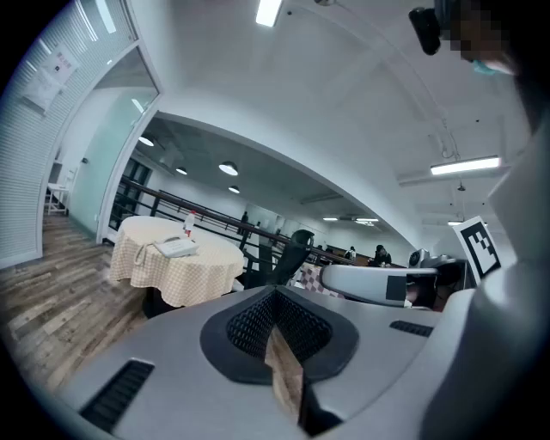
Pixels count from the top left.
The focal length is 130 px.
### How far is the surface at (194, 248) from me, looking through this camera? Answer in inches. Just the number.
25.9

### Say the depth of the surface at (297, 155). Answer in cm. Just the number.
188.6

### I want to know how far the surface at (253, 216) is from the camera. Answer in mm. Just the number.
7122

